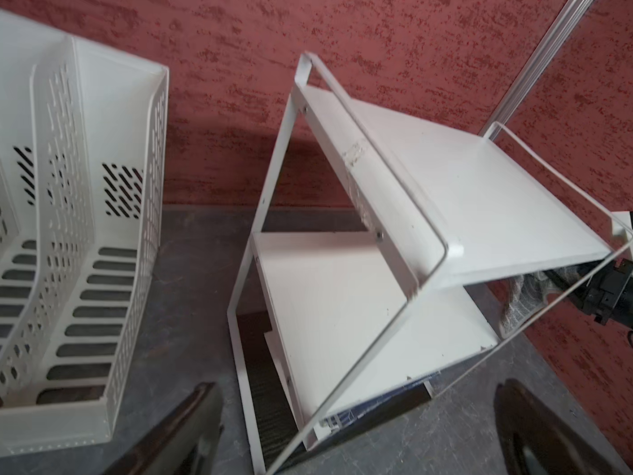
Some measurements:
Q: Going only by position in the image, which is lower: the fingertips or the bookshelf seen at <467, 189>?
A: the fingertips
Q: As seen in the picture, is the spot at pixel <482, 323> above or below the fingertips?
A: above
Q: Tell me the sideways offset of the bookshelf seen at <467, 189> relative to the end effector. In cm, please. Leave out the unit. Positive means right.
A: +9.4
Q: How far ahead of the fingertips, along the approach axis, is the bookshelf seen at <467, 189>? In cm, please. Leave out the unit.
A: 18.4
